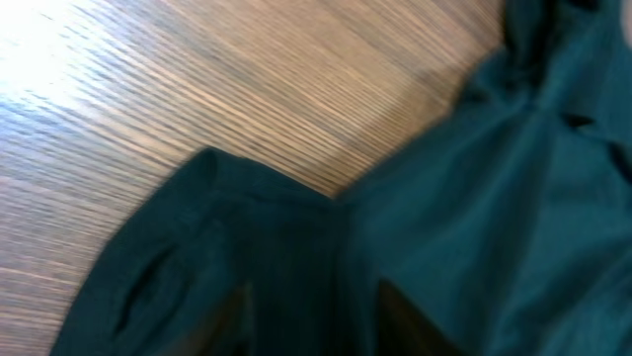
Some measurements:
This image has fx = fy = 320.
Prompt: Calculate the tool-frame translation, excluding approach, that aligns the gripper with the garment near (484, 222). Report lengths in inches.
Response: Right 4.5in, down 1.9in.

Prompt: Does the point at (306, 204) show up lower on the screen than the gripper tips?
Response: No.

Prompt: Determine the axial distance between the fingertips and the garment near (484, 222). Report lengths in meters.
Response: 0.109m.

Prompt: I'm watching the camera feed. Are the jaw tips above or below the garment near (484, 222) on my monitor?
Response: Below.

